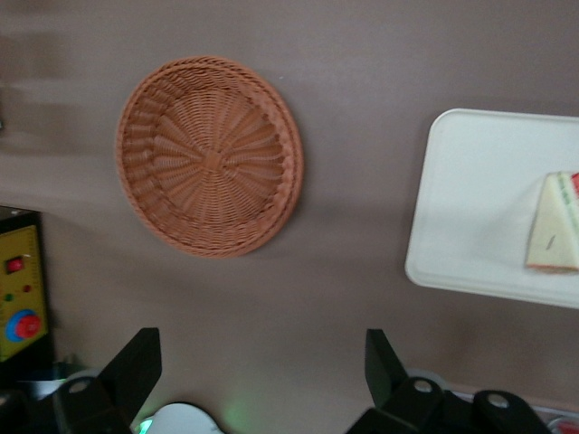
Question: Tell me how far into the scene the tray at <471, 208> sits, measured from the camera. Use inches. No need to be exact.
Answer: The depth is 20 in.

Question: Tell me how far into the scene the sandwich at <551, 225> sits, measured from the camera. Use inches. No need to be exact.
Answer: The depth is 20 in.

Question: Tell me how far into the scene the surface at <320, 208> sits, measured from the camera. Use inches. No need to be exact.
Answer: The depth is 22 in.

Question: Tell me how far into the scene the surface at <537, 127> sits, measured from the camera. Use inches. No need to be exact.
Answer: The depth is 19 in.

